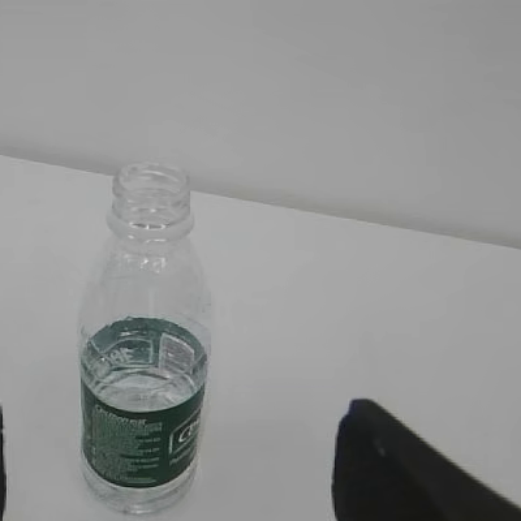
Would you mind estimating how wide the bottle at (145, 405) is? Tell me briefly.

Approximately 57 millimetres.

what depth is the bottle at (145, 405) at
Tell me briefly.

271 millimetres from the camera.

